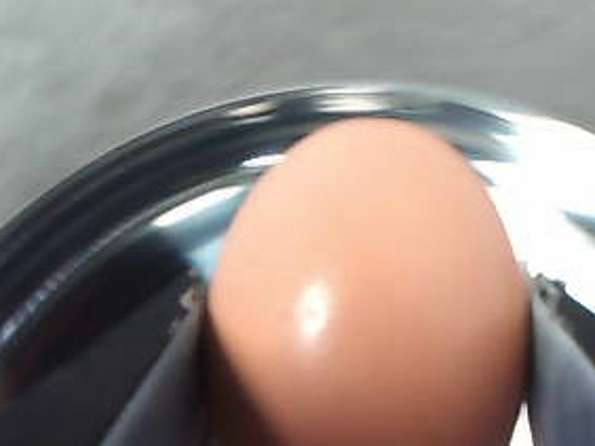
**Question:** Work out how far the reddish-brown egg near column 366, row 318 is from the camera's viewpoint. (in inches) Round it.
**Answer:** Approximately 4 in

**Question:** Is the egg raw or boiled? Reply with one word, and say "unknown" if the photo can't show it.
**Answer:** Unknown

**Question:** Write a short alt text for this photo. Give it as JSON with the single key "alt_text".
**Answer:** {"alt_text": "A brown egg between two gripper fingers above a shiny metal dish on a grey surface"}

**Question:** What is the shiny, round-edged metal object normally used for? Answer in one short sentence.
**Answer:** It is normally used for holding or serving food.

